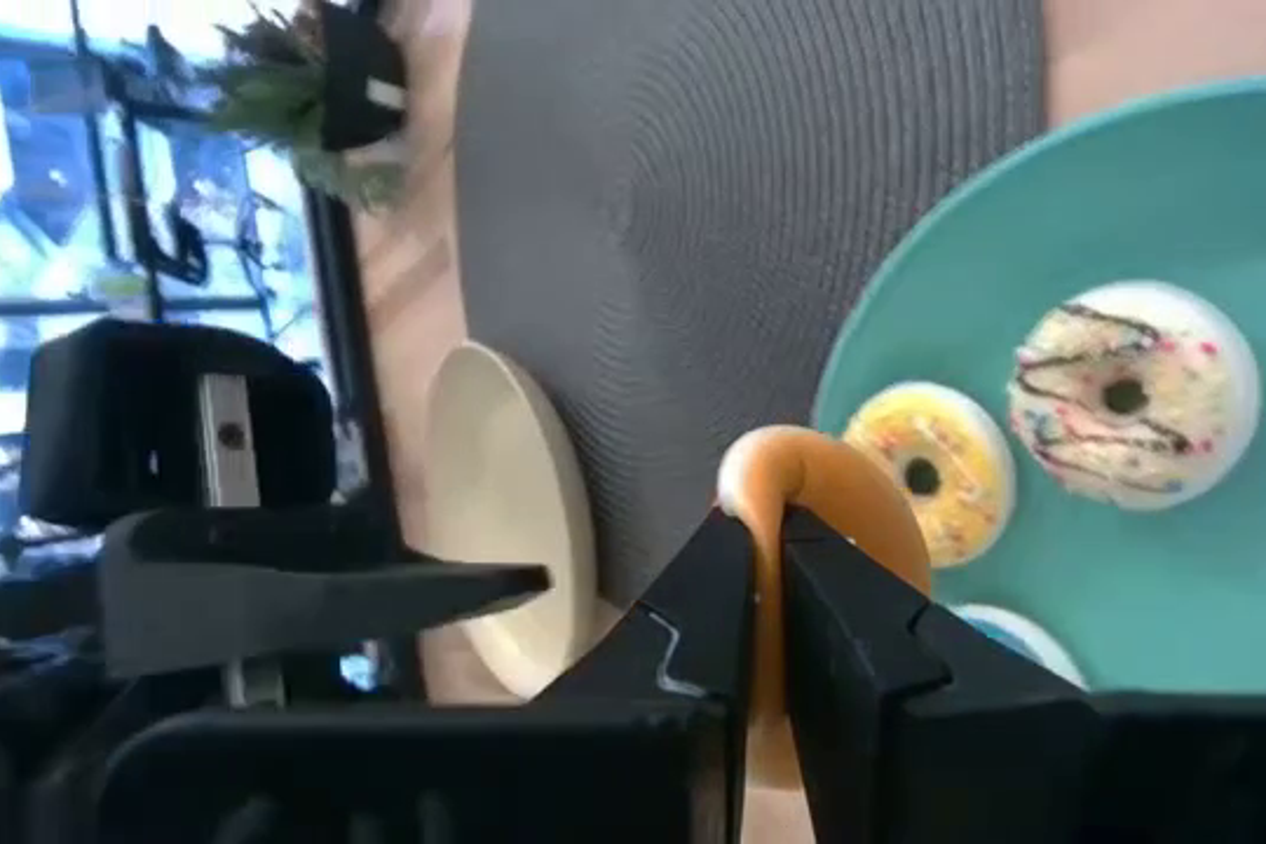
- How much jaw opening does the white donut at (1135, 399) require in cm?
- Approx. 4.5 cm
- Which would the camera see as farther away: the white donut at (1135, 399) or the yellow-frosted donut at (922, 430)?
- The yellow-frosted donut
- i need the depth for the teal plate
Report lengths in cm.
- Approx. 13.9 cm
